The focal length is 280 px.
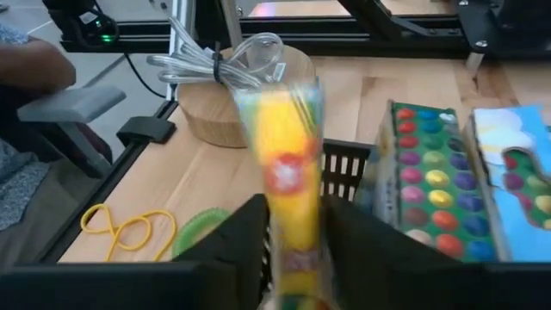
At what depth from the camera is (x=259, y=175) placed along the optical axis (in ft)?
0.760

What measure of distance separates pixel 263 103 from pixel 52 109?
557 millimetres

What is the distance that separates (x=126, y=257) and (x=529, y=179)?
22.2 centimetres

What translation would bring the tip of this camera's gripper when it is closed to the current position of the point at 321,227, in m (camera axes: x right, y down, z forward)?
(0.007, 0.007, -0.009)

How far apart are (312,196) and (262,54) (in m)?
0.178

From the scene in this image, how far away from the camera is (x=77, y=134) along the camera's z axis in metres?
0.602

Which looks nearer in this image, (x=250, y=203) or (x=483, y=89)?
(x=250, y=203)

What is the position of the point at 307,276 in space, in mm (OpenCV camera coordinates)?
(12, 43, 99)

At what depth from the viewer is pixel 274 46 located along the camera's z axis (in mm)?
236

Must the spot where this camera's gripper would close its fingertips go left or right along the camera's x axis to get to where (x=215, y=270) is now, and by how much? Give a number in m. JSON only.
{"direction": "left", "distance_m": 0.019}

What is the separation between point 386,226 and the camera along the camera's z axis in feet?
0.254

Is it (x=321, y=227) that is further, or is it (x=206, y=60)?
(x=206, y=60)

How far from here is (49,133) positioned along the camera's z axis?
1.947ft

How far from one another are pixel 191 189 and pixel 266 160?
0.156m

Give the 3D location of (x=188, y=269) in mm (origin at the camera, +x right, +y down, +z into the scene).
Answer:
(-10, 14, 34)

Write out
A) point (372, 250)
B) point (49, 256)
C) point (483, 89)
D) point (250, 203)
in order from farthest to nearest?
point (483, 89), point (49, 256), point (250, 203), point (372, 250)

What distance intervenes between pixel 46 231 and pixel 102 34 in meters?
0.321

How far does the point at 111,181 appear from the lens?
0.816 ft

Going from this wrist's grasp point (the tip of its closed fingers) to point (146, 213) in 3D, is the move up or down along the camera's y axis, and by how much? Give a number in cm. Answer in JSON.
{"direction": "down", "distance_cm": 2.6}

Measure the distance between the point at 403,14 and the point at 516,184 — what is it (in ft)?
1.295

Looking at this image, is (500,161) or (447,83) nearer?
(500,161)

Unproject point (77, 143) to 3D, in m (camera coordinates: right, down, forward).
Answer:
(-0.426, -0.029, 0.606)

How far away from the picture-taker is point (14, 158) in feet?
1.747

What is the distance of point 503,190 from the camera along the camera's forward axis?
8.2cm

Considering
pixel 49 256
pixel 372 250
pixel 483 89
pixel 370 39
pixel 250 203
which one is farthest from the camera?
pixel 370 39

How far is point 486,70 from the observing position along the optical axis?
0.290 metres

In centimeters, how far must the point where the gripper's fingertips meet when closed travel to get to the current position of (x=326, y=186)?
9.3
